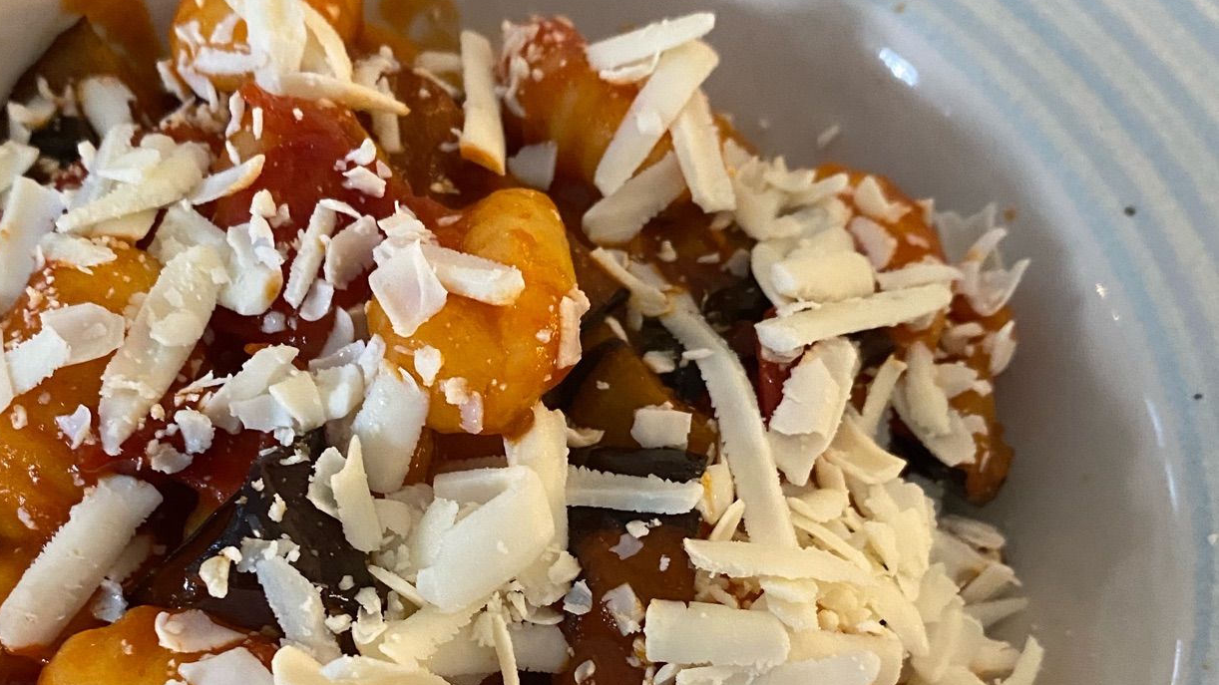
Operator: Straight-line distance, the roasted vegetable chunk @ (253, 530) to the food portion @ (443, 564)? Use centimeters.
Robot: approximately 1.7 centimeters
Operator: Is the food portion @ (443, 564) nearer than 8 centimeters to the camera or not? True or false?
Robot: false
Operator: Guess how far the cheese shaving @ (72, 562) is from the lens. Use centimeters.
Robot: approximately 17.3 centimeters
